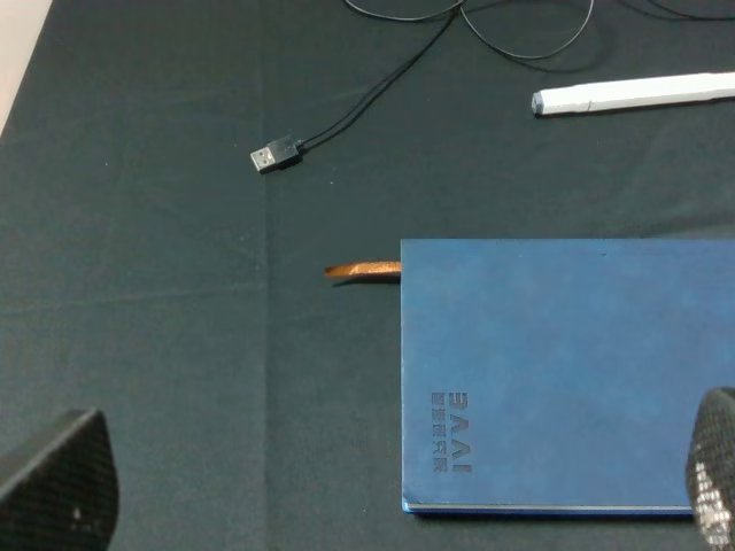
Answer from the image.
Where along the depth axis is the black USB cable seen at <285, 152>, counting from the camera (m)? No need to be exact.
0.46 metres
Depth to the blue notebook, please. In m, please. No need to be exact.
0.36 metres
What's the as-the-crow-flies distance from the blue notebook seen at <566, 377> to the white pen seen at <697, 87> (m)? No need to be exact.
0.24 metres
